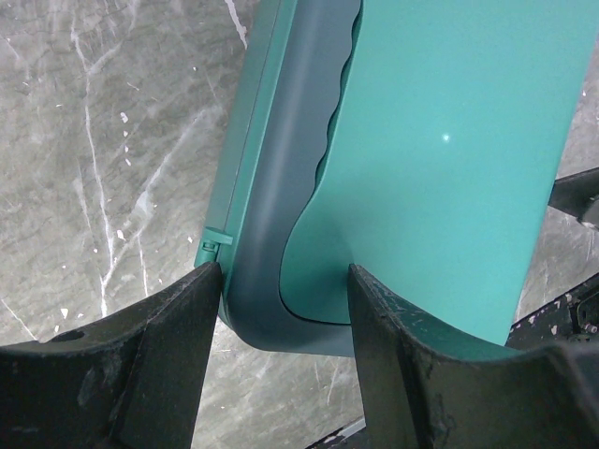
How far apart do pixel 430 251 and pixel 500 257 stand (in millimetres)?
41

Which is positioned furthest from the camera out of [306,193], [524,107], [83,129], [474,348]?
[83,129]

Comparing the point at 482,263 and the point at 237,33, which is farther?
the point at 237,33

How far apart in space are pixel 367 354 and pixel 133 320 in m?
0.065

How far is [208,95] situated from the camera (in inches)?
10.57

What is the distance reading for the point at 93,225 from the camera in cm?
25.6

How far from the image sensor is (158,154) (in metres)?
0.263

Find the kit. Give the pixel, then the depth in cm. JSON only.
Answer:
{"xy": [440, 140], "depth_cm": 15.6}

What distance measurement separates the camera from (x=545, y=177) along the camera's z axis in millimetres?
177

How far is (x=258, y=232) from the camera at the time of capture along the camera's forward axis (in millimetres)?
136

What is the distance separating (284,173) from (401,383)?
0.085 metres

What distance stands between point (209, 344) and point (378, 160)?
3.75 inches

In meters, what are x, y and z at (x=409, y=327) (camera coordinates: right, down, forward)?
(0.025, 0.023, 0.083)

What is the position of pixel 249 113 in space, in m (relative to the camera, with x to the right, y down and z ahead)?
(-0.020, -0.047, 0.151)

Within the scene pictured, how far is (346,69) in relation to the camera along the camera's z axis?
0.140 meters

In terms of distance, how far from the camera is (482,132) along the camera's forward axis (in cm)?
16.2

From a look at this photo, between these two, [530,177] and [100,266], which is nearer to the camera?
[530,177]

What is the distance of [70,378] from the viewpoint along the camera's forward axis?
0.051 m
